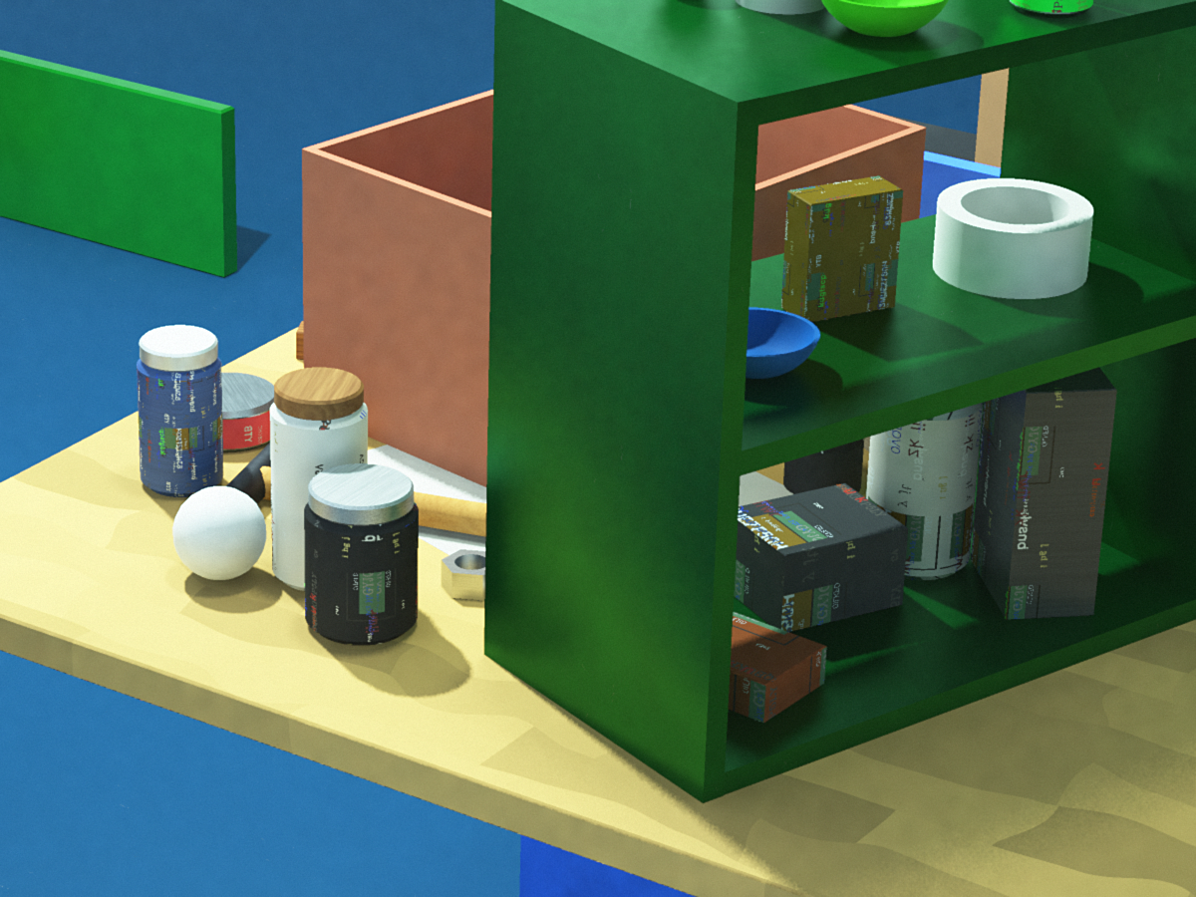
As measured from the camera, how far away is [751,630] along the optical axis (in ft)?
7.312

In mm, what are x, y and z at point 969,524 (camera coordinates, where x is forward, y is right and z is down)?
(2367, 265, 54)

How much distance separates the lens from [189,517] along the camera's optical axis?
2342mm

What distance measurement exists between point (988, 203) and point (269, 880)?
1.630 meters

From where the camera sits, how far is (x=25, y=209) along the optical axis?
5471mm

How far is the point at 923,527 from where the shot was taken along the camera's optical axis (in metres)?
2.345

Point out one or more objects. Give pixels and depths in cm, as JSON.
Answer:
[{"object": "box", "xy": [818, 558], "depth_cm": 227.7}, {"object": "jar", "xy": [179, 411], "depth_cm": 246.0}]

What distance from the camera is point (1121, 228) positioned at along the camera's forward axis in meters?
2.342

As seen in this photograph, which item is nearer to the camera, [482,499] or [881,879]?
[881,879]

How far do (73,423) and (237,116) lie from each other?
136.7 cm

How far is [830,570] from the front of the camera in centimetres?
228.7

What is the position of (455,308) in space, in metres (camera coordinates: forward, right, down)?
(2.491, -0.107, -0.105)

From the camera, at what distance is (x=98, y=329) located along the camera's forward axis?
5088mm

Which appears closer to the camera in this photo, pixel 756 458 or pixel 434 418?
pixel 756 458

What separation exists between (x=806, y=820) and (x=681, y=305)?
0.345 metres

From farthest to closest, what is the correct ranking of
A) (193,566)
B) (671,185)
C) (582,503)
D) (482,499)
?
(482,499), (193,566), (582,503), (671,185)

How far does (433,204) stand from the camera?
2474mm

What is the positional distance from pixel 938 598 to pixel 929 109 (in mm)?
3906
